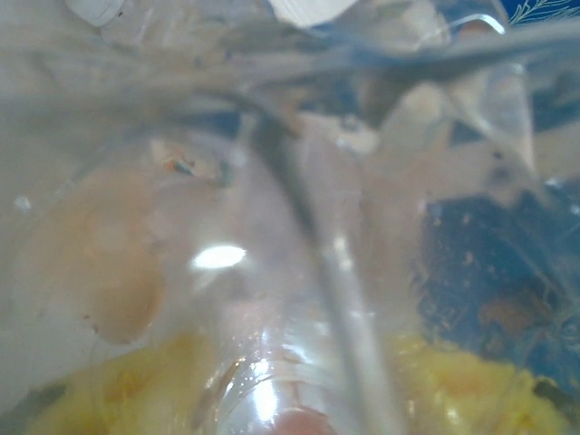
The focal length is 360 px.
Question: Which is closest to the camera between the surface at (15,53) and the surface at (93,49)?
Options: the surface at (15,53) | the surface at (93,49)
Answer: the surface at (15,53)

Question: Of the two, the surface at (1,73) and the surface at (70,154), which one is farther back?
Options: the surface at (1,73) | the surface at (70,154)
Answer: the surface at (70,154)

Question: i need the depth for the surface at (82,28)
Options: 19 inches | 10 inches | 5 inches | 2 inches
Answer: 10 inches

Question: At what distance from the camera does the surface at (100,39) appear?
Options: 10 inches | 19 inches
Answer: 10 inches

Question: What's the camera depth reading for the surface at (28,297)?
Options: 4 inches | 8 inches
Answer: 8 inches

Question: Using depth, how far is the surface at (82,28) from the surface at (70,154)? A rough figure will do.
Answer: 4 inches

